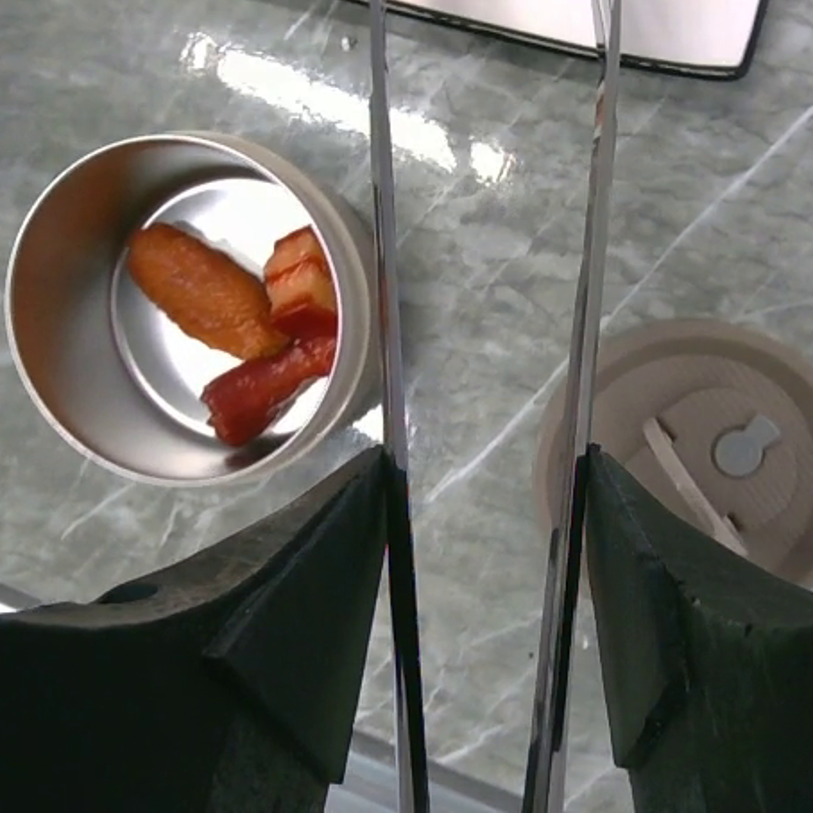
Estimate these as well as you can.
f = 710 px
Query: At what distance from the camera does the food located at (215, 301) appear?
Result: About 24.8 cm.
Query: Could you tell me whether the food located at (215, 301) would fit into a gap 2 cm wide?
Result: No.
Query: How long would the food located at (215, 301) be if I held it up to a ruler?
Result: About 6.7 cm.
Query: Can you measure the brown lid located at (756, 427) to the food located at (215, 301)?
Result: About 19.4 cm.
